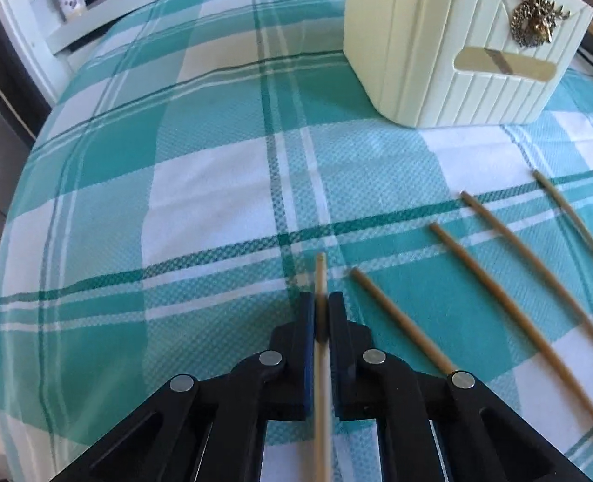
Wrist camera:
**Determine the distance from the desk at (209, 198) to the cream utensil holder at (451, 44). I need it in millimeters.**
156

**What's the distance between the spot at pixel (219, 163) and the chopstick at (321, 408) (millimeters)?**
141

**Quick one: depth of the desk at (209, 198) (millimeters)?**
155

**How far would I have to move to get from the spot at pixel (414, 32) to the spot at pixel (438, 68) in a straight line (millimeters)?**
26

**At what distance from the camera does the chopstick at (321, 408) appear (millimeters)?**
105

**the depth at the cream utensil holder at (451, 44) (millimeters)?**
106

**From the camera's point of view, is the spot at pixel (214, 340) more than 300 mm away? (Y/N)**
N.

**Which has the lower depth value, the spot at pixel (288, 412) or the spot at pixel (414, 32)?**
spot at pixel (288, 412)

